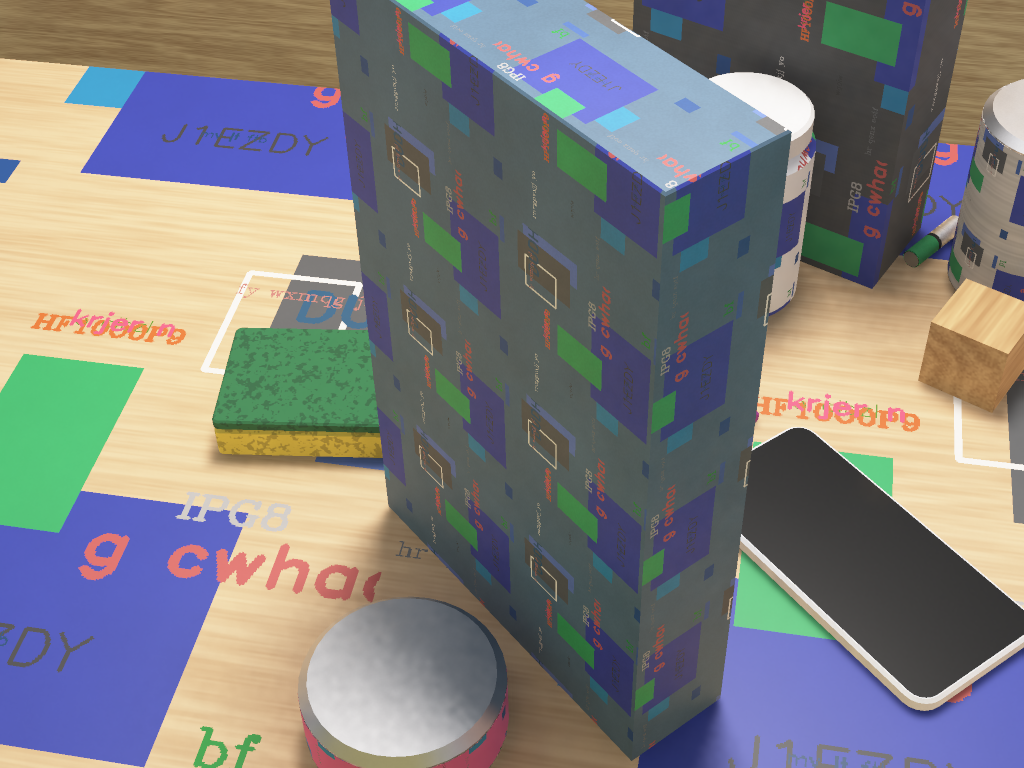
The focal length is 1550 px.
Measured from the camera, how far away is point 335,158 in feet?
3.077

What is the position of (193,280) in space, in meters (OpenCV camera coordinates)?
(-0.177, -0.057, 0.858)

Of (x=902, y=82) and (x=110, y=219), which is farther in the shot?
(x=110, y=219)

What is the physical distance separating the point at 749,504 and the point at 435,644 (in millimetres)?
174

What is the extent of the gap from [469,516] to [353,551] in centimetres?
8.4

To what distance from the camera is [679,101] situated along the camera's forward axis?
464mm

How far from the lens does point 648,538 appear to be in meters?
0.536

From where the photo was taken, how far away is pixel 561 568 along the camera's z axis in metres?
0.603

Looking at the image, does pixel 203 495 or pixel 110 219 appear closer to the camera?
pixel 203 495

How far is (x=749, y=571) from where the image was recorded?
70.3 centimetres

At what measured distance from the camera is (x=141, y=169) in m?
0.934

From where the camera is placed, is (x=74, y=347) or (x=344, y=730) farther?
(x=74, y=347)

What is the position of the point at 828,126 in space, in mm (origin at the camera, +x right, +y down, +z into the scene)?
(162, -132, 792)

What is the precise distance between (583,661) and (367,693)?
0.088 m

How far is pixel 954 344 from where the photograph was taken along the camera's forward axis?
2.495ft

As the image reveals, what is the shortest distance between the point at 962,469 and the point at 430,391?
0.278 m

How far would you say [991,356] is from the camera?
75.1 centimetres

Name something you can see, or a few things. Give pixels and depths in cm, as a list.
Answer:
- sponge (298,394): 75.6 cm
- box (566,328): 51.3 cm
